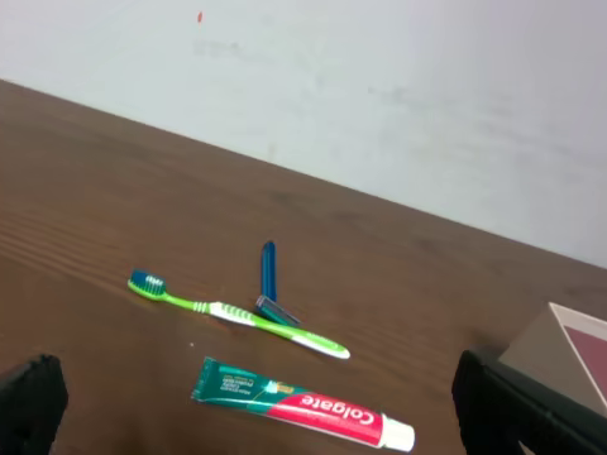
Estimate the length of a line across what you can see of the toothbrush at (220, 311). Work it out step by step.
Real size ≈ 18.4 cm
Opposite edges: (130, 279), (346, 358)
Size in pixels = sqrt((346 - 130)^2 + (358 - 279)^2) = 230 px
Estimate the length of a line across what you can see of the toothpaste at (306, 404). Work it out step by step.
Real size ≈ 2.2 cm
Opposite edges: (300, 425), (311, 392)
Size in pixels = sqrt((311 - 300)^2 + (425 - 392)^2) = 35 px
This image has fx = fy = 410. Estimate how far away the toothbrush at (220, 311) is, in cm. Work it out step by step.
Distance from the camera = focal length * real size / size in pixels = 410 * 18.4 / 230 = 32.8 cm
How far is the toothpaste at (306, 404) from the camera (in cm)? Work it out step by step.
Distance from the camera = focal length * real size / size in pixels = 410 * 2.2 / 35 = 25.8 cm
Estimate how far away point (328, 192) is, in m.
0.58
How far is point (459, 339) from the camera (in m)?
0.39
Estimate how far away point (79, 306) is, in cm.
30.6
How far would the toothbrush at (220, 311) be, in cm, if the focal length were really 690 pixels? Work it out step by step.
Distance from the camera = focal length * real size / size in pixels = 690 * 18.4 / 230 = 55.2 cm
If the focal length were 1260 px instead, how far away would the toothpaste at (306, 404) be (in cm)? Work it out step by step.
Distance from the camera = focal length * real size / size in pixels = 1260 * 2.2 / 35 = 79.2 cm
